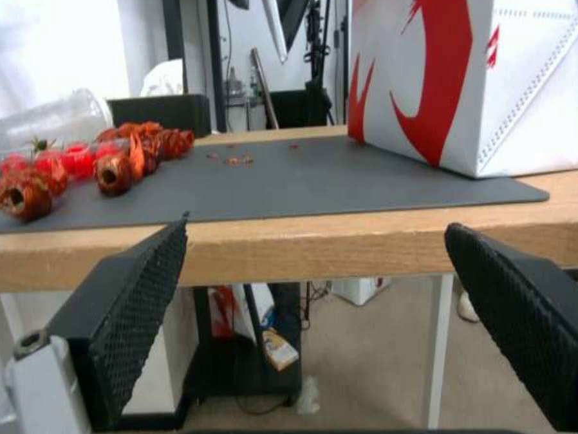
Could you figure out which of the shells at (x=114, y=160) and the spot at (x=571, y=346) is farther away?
The more distant is the shells at (x=114, y=160).
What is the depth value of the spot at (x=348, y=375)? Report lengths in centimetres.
The camera is 122.8 cm from the spot at (x=348, y=375).
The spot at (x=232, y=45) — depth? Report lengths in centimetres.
I'd estimate 273.4 cm.
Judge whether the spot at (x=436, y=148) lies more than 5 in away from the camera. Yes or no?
yes
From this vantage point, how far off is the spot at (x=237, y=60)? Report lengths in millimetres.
Approximately 2762 mm.
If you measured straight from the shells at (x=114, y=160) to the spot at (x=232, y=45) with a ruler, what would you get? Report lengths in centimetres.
Looks like 270.4 cm.
